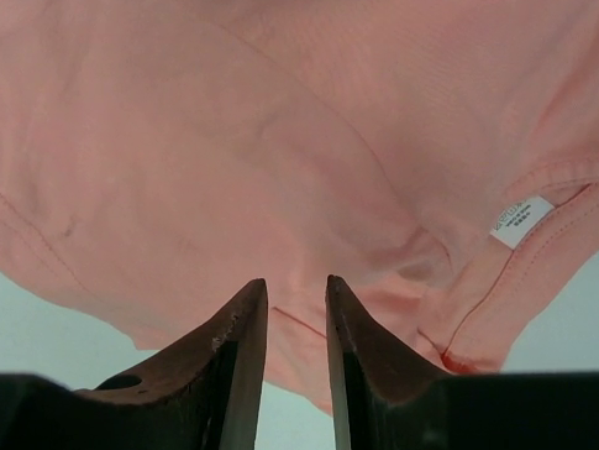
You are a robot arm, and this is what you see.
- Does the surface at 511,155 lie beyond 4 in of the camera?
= yes
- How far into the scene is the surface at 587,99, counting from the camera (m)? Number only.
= 0.157
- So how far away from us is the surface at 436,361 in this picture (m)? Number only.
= 0.233
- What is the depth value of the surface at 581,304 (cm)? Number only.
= 21.6
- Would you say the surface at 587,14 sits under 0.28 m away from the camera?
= yes
